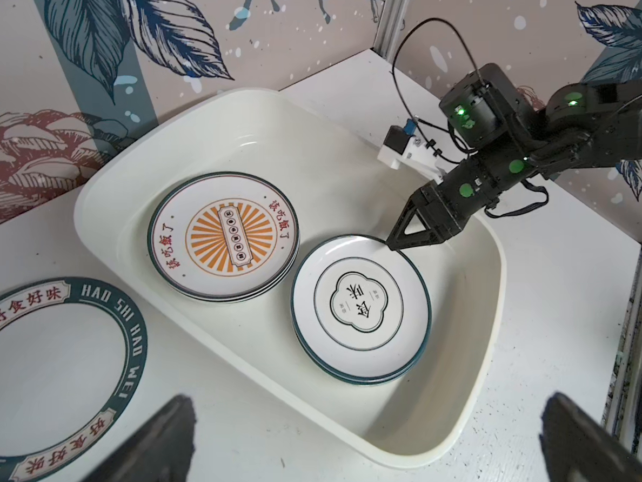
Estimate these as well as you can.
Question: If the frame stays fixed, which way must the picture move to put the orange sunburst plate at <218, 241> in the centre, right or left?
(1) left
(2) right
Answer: (2) right

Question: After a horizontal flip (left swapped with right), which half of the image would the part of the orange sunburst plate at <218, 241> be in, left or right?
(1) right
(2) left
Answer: (1) right

